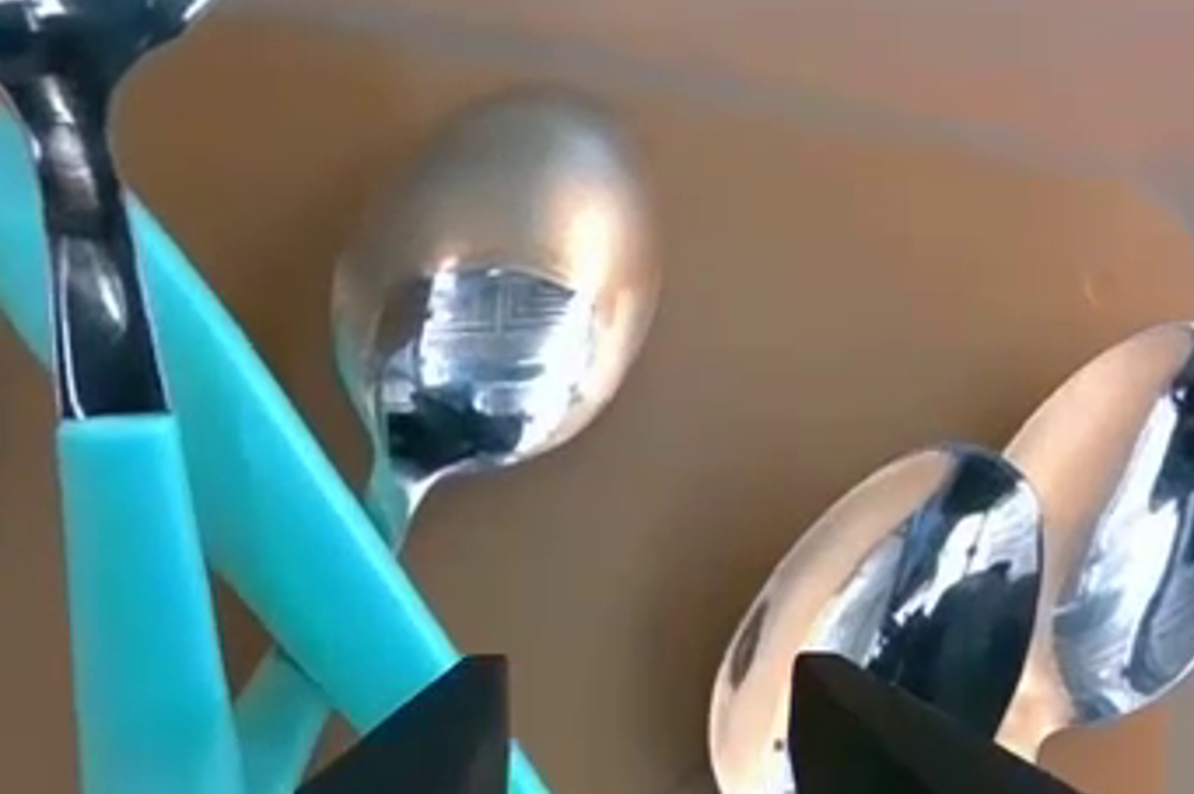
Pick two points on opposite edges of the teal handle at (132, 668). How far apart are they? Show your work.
Physical size: about 1.3 cm
Endpoints: (74, 674), (217, 661)
Size in pixels = sqrt((217 - 74)^2 + (674 - 661)^2) = 144 px
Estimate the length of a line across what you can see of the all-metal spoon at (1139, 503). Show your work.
Physical size: about 4.9 cm
Endpoints: (1132, 712), (1146, 331)
Size in pixels = sqrt((1146 - 1132)^2 + (712 - 331)^2) = 381 px
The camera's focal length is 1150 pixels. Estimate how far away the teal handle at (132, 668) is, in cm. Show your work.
Distance from the camera = focal length * physical size / size in pixels = 1150 * 1.3 / 144 = 10.4 cm
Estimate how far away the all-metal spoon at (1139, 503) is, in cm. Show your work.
Distance from the camera = focal length * physical size / size in pixels = 1150 * 4.9 / 381 = 14.8 cm
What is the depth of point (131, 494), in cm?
9.9
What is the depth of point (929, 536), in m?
0.135
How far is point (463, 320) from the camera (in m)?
0.146
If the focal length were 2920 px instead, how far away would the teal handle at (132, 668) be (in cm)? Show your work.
Distance from the camera = focal length * physical size / size in pixels = 2920 * 1.3 / 144 = 26.4 cm
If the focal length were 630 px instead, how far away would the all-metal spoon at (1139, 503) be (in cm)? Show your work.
Distance from the camera = focal length * physical size / size in pixels = 630 * 4.9 / 381 = 8.1 cm
